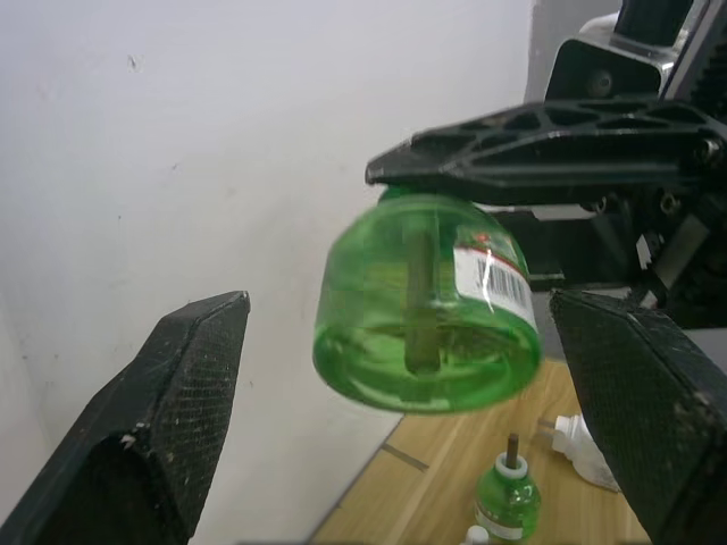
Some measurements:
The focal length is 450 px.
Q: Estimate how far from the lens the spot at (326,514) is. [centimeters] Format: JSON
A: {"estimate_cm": 34.9}
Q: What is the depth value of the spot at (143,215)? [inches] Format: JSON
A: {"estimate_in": 6.6}
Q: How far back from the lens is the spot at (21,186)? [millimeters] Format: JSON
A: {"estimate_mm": 132}
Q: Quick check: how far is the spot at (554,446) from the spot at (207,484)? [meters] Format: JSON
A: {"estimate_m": 0.387}
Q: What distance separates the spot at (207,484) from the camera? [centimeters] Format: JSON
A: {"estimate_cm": 7.4}
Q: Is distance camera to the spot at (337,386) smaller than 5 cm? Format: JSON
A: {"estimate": false}
